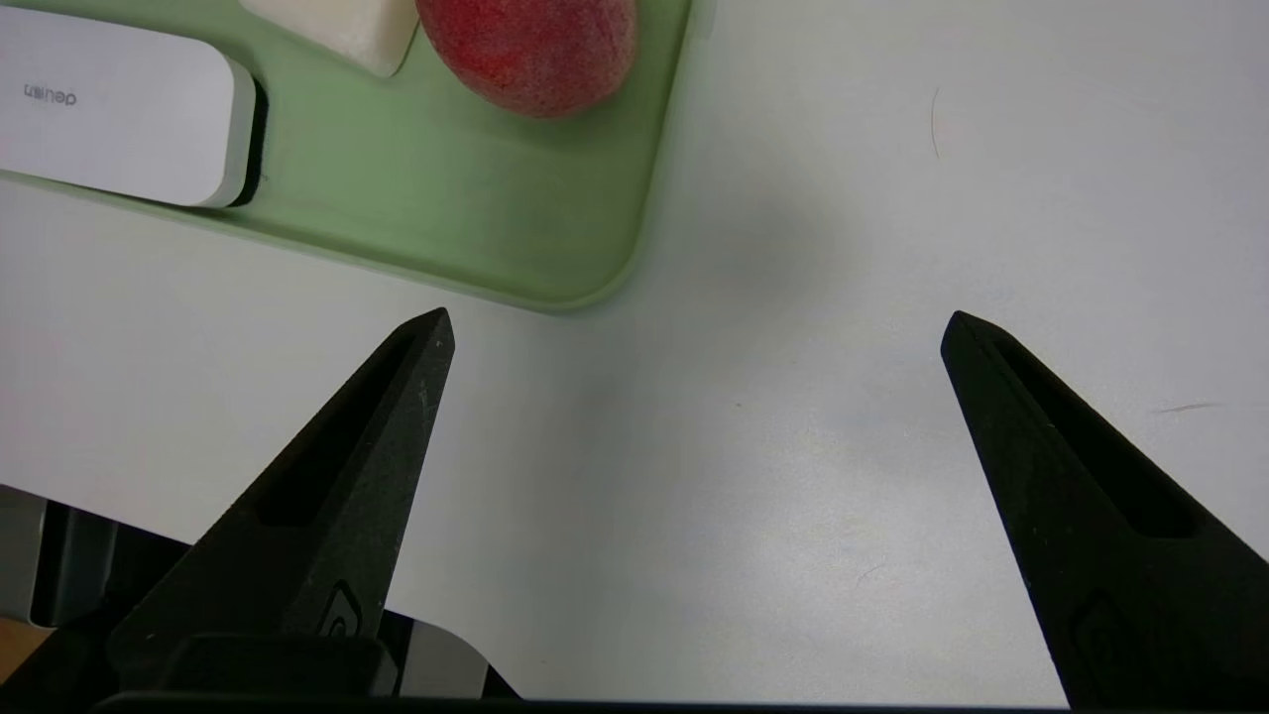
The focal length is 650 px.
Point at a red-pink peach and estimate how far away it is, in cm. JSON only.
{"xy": [529, 45], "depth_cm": 18.1}
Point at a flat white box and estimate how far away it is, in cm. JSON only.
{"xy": [110, 105], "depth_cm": 23.4}
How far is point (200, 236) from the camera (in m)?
0.270
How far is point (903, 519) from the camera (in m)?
0.236
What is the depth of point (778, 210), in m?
0.233
